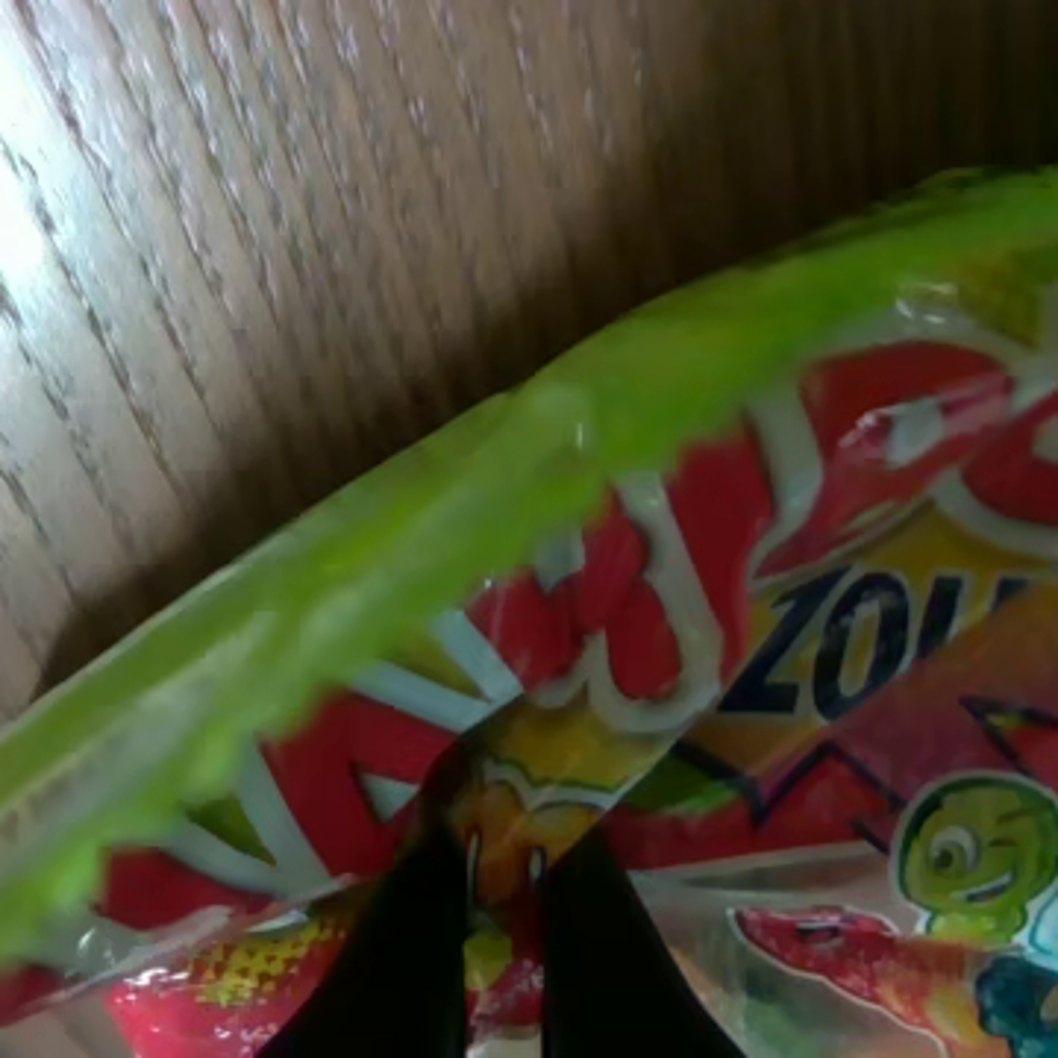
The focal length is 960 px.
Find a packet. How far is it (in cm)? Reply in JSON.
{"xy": [909, 401], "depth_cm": 7.0}
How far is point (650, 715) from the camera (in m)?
0.077
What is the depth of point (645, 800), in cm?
9.0
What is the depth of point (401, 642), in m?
0.070
